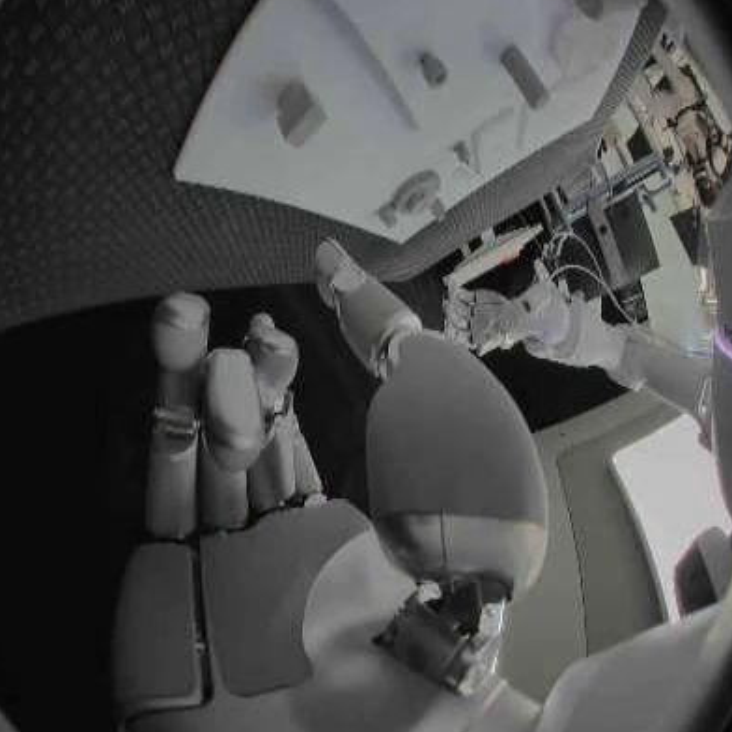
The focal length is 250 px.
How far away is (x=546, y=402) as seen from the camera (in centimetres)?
247.5

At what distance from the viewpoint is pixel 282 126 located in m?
0.098

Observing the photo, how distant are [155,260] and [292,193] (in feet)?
0.399

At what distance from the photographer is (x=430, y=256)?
26.70 inches

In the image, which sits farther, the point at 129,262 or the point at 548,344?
the point at 548,344

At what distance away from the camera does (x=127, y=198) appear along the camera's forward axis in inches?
3.53

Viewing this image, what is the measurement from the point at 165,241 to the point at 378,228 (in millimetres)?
269

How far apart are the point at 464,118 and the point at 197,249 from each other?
0.255m

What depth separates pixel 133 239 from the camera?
0.115m

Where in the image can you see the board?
[449,79]

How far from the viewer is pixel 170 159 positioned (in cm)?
9.2

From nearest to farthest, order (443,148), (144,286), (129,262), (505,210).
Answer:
(129,262) < (144,286) < (443,148) < (505,210)

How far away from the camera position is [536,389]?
8.287 ft

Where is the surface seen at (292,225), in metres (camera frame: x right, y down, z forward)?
(-0.070, -0.111, 0.223)

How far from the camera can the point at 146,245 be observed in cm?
12.8

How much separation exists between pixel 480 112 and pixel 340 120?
0.475 feet

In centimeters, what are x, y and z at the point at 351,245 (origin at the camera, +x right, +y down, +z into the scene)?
(-1.8, -13.8, 34.5)

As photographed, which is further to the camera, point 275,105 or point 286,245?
point 286,245

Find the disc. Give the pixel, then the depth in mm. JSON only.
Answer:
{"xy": [415, 197], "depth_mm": 259}
